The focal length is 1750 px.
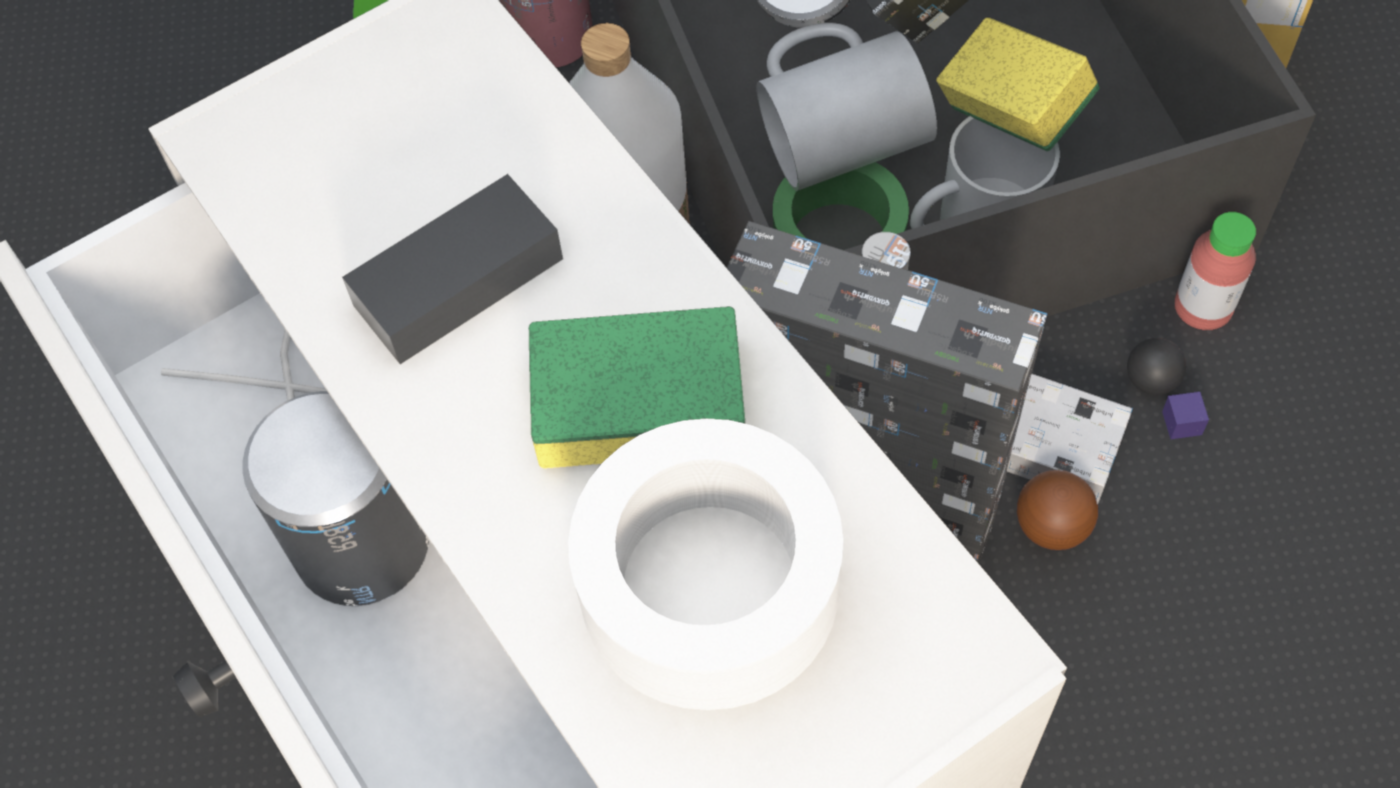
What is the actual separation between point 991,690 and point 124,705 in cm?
72.3

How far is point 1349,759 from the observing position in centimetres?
117.7

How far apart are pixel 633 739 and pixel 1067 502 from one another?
21.96 inches

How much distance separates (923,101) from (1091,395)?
250 millimetres

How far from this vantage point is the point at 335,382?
2.725ft

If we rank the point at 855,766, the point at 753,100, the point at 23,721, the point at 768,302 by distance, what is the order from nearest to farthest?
the point at 855,766, the point at 768,302, the point at 23,721, the point at 753,100

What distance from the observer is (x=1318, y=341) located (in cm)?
133.4

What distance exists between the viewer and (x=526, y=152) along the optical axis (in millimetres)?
892

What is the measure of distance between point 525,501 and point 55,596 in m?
0.622

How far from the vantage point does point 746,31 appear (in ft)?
4.918

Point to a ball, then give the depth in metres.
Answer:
[1057, 509], 1.215 metres

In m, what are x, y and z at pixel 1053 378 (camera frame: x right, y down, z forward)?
(0.268, -0.012, 1.327)

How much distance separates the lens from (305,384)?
0.998 meters

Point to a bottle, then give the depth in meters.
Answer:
[1217, 272], 1.279 meters

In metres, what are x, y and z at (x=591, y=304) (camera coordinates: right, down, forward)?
(-0.052, -0.043, 0.846)

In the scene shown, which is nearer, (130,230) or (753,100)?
(130,230)

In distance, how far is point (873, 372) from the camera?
3.402ft

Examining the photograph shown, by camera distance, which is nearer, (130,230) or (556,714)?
(556,714)

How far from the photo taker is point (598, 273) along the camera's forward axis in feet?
2.804
